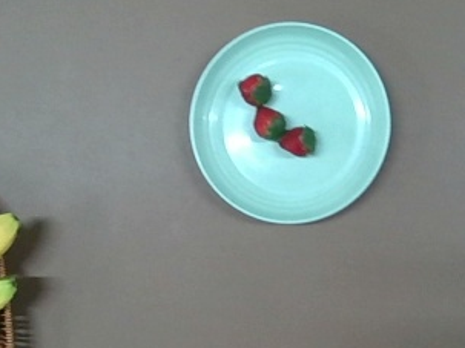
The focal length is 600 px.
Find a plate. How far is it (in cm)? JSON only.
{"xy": [339, 183], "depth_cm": 60.3}
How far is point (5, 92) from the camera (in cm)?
62.7
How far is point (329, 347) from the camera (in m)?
0.630
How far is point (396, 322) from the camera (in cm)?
62.4
